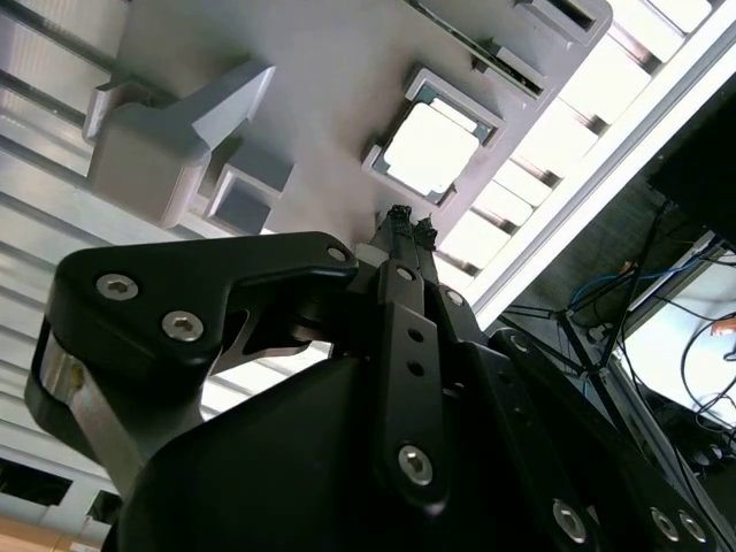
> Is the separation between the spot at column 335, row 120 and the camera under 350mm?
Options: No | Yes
Yes
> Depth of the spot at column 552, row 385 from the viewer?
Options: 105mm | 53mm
105mm
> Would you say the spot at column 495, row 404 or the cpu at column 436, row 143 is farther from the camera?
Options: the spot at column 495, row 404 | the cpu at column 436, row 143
the cpu at column 436, row 143
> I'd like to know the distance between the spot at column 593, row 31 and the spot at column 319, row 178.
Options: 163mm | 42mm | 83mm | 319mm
163mm
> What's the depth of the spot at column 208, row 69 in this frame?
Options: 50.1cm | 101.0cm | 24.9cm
24.9cm
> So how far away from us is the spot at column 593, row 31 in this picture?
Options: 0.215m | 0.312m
0.215m
